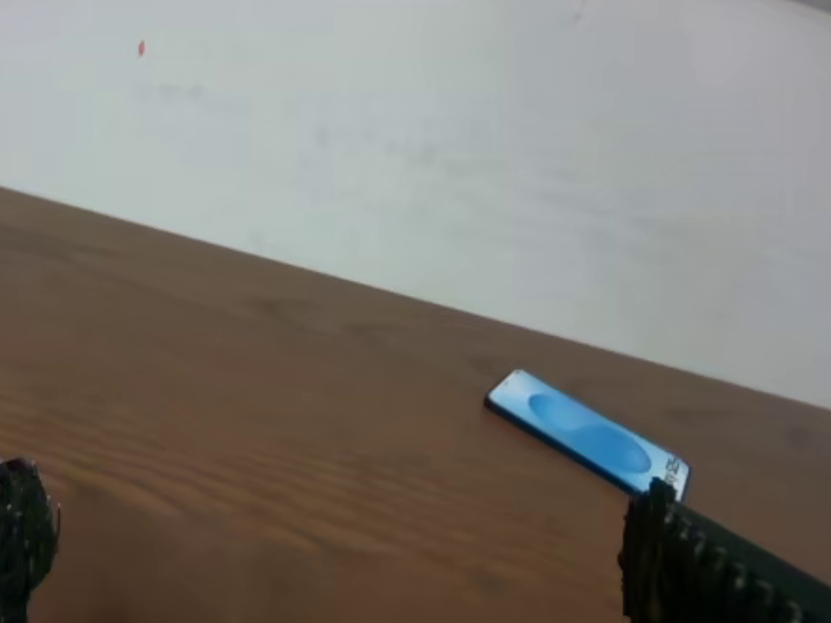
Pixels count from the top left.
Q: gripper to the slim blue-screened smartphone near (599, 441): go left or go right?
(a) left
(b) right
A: b
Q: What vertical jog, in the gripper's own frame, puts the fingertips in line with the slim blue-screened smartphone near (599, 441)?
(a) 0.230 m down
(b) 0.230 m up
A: a
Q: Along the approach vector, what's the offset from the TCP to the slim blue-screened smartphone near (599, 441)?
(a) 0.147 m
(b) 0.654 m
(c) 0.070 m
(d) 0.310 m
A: d
